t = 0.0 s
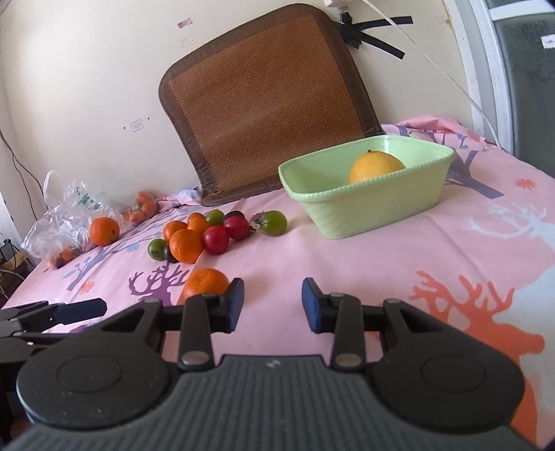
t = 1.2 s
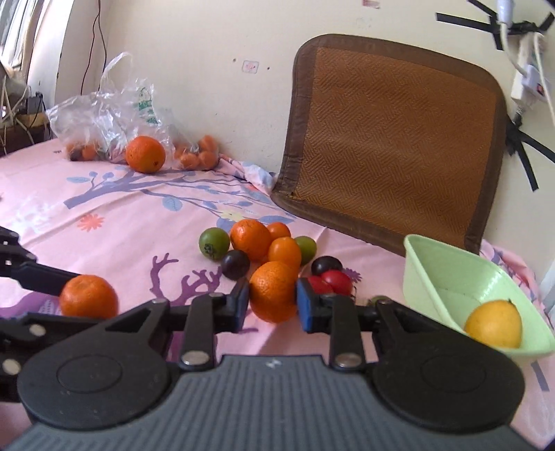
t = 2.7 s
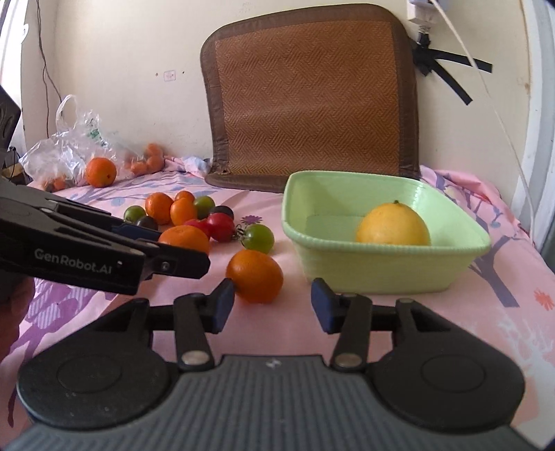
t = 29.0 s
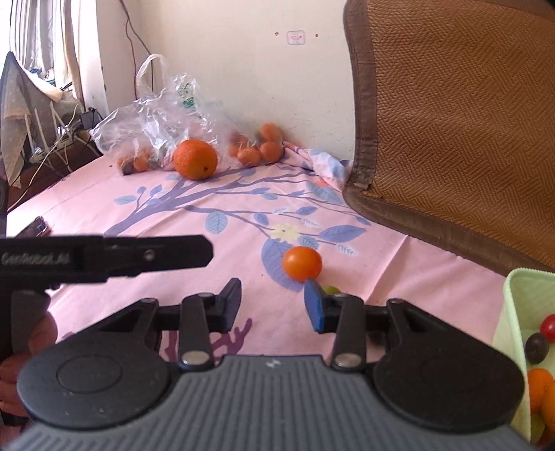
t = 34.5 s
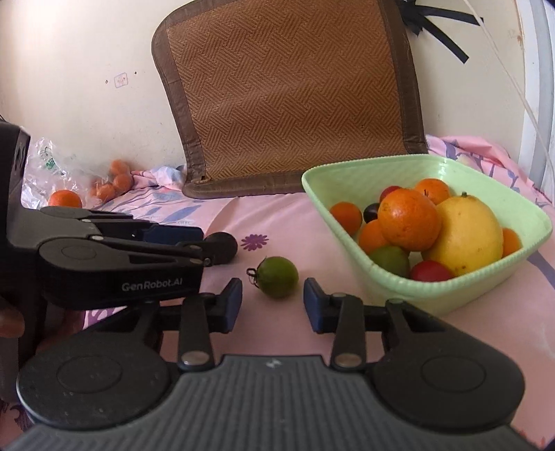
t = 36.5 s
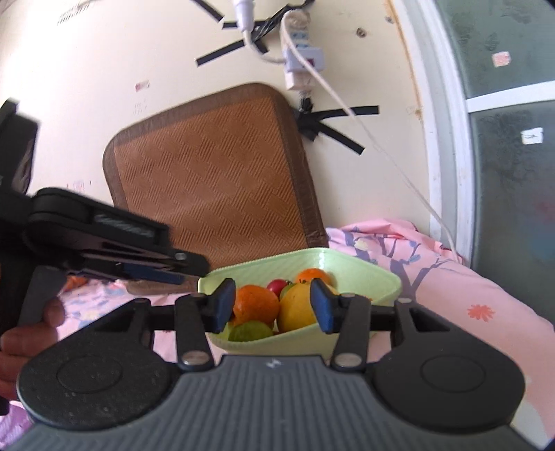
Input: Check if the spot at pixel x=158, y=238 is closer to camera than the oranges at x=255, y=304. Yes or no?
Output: yes
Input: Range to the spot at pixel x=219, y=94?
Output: roughly 426 millimeters
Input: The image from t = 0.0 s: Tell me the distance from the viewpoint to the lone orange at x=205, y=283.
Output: roughly 193 millimeters
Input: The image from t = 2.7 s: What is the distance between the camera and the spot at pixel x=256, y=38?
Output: roughly 383 millimeters
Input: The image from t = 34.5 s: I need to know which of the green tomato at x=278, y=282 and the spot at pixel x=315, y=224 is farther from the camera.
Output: the spot at pixel x=315, y=224
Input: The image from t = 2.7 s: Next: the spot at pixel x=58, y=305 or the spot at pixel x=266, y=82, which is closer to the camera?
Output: the spot at pixel x=58, y=305
